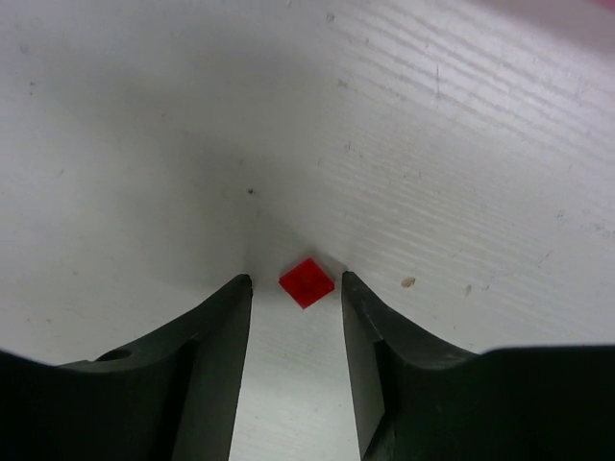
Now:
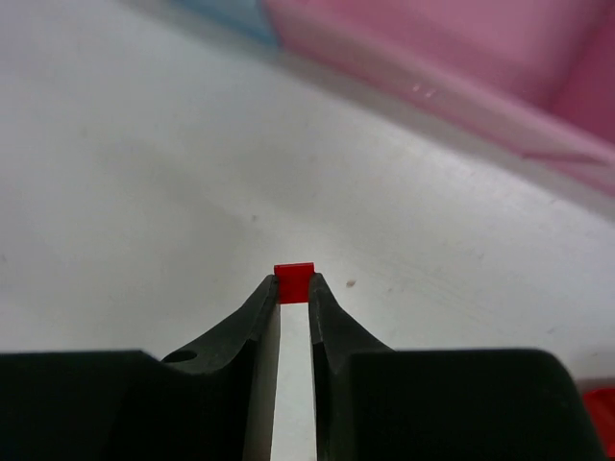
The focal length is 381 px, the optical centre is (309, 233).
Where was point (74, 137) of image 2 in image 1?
out of view
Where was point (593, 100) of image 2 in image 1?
out of view
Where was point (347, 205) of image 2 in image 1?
[403, 159]
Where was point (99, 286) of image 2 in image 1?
[29, 305]
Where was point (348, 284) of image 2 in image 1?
[404, 283]
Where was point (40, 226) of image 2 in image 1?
out of view
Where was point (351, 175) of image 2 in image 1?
[410, 108]
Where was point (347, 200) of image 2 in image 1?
[403, 151]
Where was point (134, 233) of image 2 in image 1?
[64, 225]
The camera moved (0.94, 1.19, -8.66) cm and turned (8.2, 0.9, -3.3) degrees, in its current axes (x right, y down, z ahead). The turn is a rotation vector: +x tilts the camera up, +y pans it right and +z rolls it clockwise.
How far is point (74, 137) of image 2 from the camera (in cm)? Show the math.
Match in image 1: out of view, so can't triangulate
Depth ≈ 21.8 cm
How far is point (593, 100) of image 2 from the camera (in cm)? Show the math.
Match in image 1: out of view, so can't triangulate
Depth ≈ 17.0 cm
